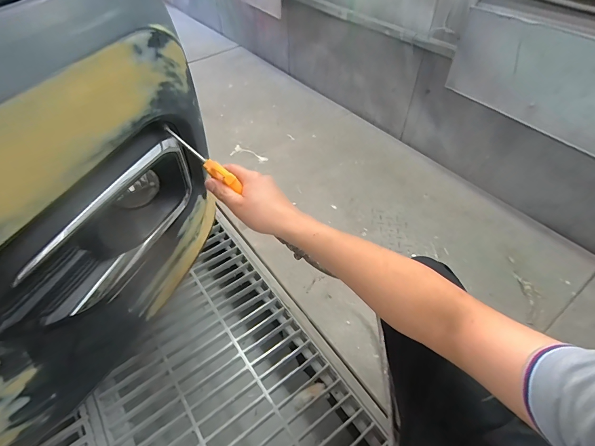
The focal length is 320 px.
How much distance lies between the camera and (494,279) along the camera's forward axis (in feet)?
3.44

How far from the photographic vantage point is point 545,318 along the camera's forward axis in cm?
95.9

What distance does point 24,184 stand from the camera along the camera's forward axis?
0.30m

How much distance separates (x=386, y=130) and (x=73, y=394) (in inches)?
64.45

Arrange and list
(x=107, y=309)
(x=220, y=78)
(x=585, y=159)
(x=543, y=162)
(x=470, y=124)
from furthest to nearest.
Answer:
(x=220, y=78), (x=470, y=124), (x=543, y=162), (x=585, y=159), (x=107, y=309)

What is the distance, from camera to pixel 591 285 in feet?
3.39

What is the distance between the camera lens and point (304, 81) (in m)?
2.09

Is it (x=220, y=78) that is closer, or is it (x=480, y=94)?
(x=480, y=94)

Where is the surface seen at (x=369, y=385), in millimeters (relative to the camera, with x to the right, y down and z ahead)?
(187, 425, 835)

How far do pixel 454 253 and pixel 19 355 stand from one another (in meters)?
1.16

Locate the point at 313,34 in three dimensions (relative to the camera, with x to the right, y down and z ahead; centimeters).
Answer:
(8.5, -102.9, 174.5)

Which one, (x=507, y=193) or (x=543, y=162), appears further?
(x=507, y=193)

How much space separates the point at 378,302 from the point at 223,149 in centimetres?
128.6

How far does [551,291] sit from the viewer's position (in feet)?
3.32

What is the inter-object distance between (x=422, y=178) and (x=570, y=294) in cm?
64.9

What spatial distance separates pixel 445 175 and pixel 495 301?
22.66 inches

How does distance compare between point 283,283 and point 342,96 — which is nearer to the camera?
point 283,283

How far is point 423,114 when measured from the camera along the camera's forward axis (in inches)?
56.69

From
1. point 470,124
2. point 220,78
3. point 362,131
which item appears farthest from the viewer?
point 220,78

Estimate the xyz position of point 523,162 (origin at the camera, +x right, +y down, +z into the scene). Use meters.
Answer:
(0.823, -0.222, 1.165)

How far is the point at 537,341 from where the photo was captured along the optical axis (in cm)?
29.6

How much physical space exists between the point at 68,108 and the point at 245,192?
20.4 centimetres

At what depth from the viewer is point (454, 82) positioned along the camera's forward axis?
1204 mm
